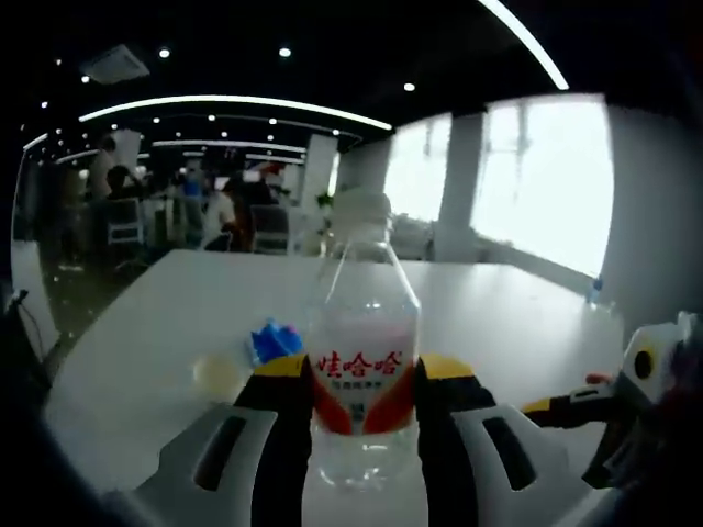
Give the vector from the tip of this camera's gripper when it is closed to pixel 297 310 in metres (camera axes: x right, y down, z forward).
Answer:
(-0.161, 0.085, 0.443)

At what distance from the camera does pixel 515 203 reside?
6.779ft

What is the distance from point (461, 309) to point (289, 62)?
3.46m

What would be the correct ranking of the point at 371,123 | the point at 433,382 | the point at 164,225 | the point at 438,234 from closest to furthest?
the point at 433,382 < the point at 438,234 < the point at 164,225 < the point at 371,123

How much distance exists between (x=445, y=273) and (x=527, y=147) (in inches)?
78.68

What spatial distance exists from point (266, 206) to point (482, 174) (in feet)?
8.22

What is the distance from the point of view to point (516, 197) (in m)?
2.05

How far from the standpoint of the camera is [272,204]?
2155 mm

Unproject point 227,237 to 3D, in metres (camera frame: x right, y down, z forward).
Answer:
(-1.334, -0.193, 2.057)

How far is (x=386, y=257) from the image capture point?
0.337 feet

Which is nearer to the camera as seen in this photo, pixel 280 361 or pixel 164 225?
pixel 280 361

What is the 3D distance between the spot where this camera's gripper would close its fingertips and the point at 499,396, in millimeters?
391

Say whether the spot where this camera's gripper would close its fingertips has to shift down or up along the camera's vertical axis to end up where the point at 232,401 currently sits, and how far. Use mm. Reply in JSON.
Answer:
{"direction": "down", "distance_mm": 112}

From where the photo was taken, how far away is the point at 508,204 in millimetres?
2161

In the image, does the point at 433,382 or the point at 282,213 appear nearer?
the point at 433,382

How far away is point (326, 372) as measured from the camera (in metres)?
0.09

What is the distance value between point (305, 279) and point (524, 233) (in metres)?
2.23

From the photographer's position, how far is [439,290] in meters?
0.88

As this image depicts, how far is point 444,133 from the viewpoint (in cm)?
307.3

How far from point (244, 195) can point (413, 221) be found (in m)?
1.96

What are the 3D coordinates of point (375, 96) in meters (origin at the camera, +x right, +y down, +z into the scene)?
(0.229, -2.688, 3.225)

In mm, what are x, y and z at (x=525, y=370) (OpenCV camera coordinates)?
(383, 265, 395)

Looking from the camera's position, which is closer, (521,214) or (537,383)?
(537,383)

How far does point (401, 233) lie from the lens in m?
2.66

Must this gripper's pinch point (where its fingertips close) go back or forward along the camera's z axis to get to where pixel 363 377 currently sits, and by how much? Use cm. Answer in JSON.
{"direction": "back", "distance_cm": 4.1}

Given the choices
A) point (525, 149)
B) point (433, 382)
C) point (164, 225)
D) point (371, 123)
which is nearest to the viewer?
point (433, 382)

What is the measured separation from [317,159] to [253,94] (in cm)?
251.8
